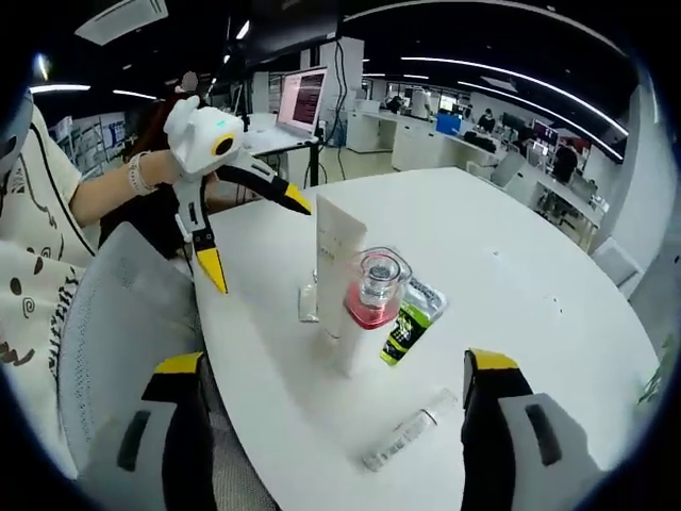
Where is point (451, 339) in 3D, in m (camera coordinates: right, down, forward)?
(0.167, 0.121, 0.282)

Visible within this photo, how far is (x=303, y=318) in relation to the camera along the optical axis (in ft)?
0.99

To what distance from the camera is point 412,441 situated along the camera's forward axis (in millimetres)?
156

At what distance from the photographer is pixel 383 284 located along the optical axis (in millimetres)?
148

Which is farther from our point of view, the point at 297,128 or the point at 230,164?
the point at 297,128

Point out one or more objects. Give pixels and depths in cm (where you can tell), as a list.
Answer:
- red band (372,315)
- small white tube (309,303): 32.1 cm
- tall white tube (341,256): 18.1 cm
- small clear vial (402,439)

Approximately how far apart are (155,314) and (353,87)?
4.35 meters

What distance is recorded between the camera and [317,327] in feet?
0.97

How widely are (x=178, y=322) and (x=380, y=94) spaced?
19.742 ft

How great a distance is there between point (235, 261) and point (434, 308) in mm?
356

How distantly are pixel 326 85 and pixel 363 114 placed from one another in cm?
302.0

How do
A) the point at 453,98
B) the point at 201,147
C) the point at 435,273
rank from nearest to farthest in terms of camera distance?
the point at 201,147 < the point at 435,273 < the point at 453,98

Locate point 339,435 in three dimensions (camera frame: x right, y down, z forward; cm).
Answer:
(0.3, 19.4, 18.6)

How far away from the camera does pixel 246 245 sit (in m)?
0.43

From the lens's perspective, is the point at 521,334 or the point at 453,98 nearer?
the point at 521,334

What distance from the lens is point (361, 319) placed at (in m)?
0.17

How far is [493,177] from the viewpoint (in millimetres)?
1597

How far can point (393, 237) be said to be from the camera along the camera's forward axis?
46.7cm
